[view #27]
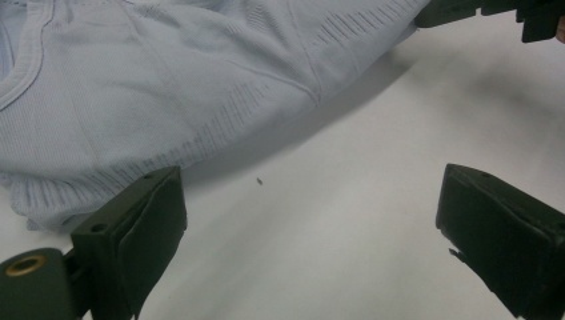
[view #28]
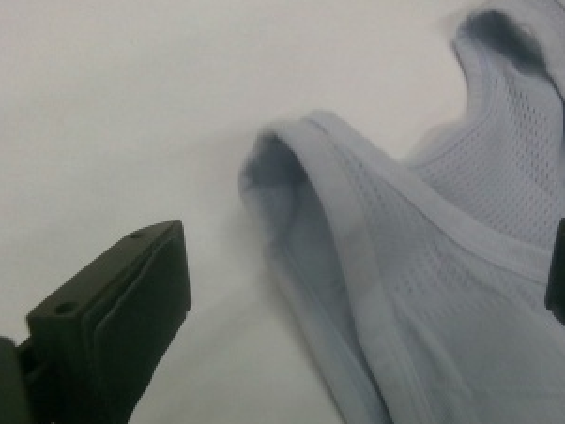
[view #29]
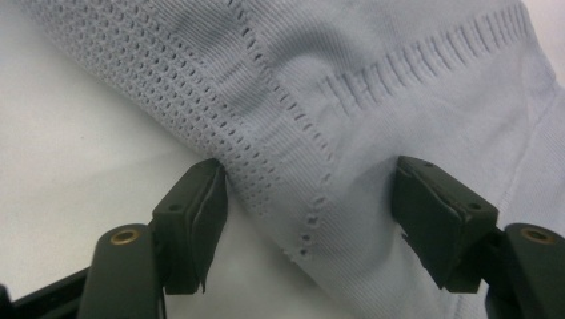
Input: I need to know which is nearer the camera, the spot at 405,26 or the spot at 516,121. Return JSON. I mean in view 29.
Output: {"result": "spot at 405,26"}
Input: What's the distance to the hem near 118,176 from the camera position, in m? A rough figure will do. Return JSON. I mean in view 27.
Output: {"result_m": 0.12}
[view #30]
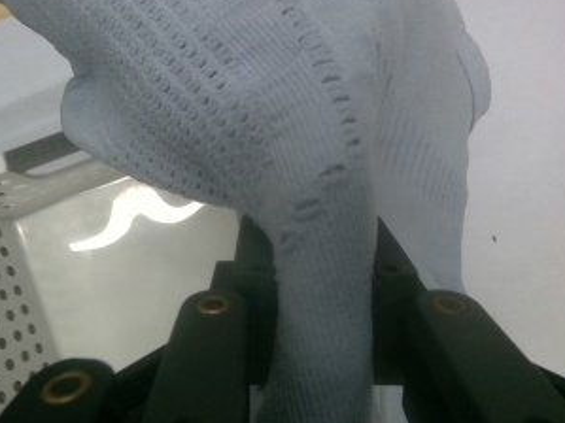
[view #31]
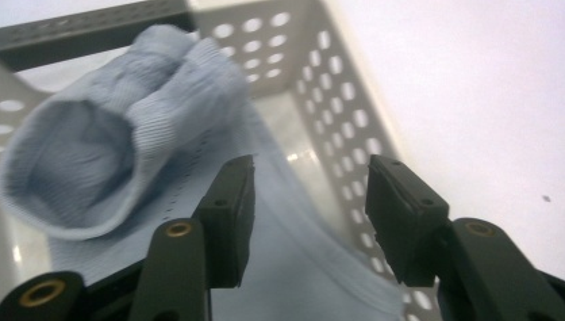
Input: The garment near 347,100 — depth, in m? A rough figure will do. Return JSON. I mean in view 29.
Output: {"result_m": 0.09}
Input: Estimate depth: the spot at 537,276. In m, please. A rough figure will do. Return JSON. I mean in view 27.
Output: {"result_m": 0.06}
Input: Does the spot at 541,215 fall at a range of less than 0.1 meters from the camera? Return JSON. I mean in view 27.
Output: {"result": true}
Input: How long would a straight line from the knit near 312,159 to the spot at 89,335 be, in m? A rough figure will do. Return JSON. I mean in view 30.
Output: {"result_m": 0.30}
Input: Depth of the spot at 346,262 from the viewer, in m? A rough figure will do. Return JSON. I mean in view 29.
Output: {"result_m": 0.09}
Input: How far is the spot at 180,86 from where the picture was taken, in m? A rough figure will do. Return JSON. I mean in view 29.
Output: {"result_m": 0.08}
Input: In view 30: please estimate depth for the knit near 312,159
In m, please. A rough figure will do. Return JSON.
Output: {"result_m": 0.08}
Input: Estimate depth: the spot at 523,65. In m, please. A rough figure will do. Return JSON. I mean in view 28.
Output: {"result_m": 0.21}
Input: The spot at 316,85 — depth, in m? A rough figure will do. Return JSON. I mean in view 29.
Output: {"result_m": 0.09}
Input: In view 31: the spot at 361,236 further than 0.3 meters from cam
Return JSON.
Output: {"result": false}
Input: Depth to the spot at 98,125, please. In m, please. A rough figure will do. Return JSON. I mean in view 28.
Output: {"result_m": 0.17}
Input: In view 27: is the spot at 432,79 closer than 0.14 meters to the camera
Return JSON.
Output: {"result": false}
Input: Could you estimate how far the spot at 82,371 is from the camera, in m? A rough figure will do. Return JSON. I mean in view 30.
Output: {"result_m": 0.06}
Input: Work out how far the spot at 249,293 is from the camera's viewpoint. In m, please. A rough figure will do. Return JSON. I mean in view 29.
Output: {"result_m": 0.11}
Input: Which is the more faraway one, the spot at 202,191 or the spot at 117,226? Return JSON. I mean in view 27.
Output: {"result": "spot at 202,191"}
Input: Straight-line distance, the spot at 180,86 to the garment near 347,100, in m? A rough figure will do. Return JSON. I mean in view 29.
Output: {"result_m": 0.05}
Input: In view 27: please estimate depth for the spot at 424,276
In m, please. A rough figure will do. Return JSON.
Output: {"result_m": 0.17}
